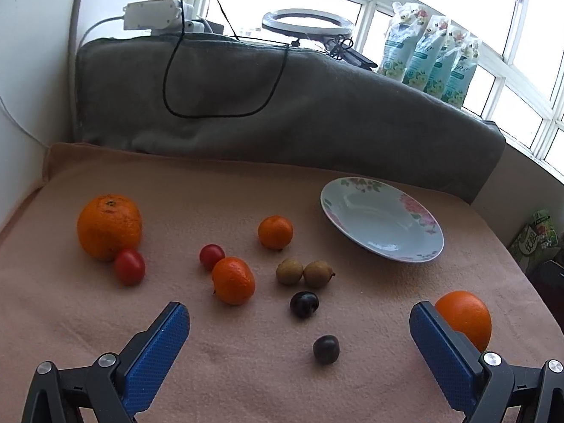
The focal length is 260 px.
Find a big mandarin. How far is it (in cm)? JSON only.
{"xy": [232, 276], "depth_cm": 20.1}
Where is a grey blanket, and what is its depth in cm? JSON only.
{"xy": [332, 114], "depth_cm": 35.3}
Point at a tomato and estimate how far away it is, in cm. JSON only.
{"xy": [130, 268], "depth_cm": 19.6}
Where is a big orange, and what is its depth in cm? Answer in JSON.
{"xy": [467, 314], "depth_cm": 19.1}
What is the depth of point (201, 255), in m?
0.233
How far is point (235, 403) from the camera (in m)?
0.149
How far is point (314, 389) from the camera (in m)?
0.170
